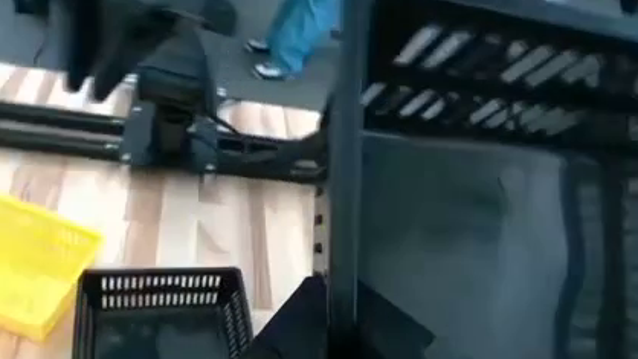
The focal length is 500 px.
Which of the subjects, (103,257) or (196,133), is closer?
(103,257)

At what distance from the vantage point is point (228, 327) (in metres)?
0.50

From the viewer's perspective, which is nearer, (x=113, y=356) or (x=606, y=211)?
(x=606, y=211)

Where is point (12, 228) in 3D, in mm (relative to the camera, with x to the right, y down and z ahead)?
(-322, 51, 493)

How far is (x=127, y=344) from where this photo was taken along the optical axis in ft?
1.50

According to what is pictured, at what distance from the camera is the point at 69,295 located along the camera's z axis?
1.424 ft

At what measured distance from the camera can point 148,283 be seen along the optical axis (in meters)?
0.47

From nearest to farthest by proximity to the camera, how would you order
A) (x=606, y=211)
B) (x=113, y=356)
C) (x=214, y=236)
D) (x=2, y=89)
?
(x=606, y=211) → (x=113, y=356) → (x=214, y=236) → (x=2, y=89)

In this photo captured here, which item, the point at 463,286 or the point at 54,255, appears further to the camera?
the point at 54,255

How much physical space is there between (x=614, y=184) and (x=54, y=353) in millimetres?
457

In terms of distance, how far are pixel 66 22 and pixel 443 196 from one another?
0.30 metres

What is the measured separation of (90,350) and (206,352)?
0.11 metres

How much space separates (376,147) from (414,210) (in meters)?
0.02

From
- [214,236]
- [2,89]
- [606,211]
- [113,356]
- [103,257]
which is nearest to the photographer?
[606,211]

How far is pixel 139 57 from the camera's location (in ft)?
1.17

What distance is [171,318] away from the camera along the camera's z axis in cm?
49.4

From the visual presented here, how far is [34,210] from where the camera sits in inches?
18.75

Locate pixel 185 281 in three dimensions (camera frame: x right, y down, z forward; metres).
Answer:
(-0.135, 0.103, 0.486)

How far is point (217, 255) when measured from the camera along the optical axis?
1.884 ft

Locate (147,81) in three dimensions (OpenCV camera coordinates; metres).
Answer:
(-0.199, -0.113, 0.567)

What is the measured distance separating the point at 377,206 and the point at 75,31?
0.942 ft

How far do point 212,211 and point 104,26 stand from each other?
317mm

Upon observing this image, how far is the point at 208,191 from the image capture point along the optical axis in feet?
2.13
